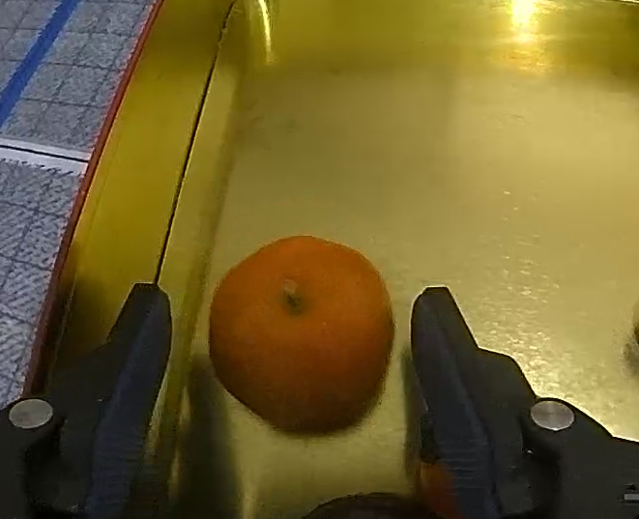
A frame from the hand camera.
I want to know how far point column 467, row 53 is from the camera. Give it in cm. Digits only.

18.0

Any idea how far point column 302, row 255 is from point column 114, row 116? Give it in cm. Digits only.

4.9

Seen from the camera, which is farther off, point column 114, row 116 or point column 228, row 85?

point column 228, row 85

